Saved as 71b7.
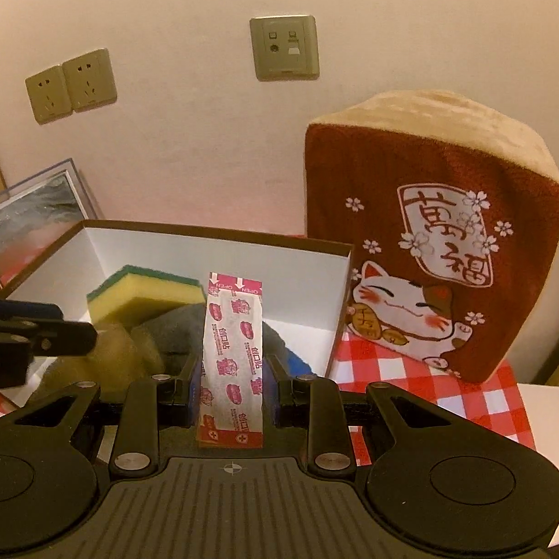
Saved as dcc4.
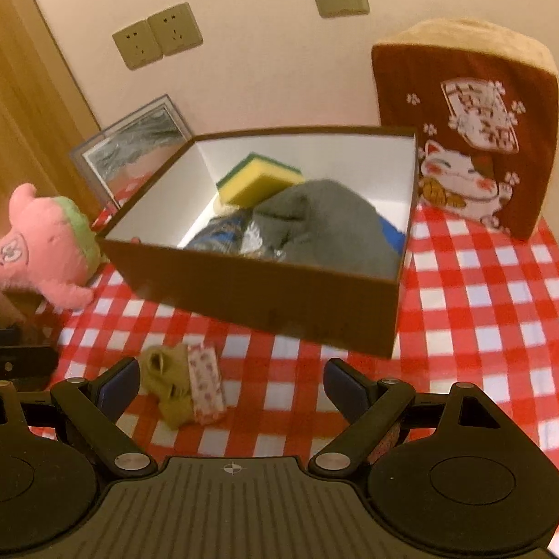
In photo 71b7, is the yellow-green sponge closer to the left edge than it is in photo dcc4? yes
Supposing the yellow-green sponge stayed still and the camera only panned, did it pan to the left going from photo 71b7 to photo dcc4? yes
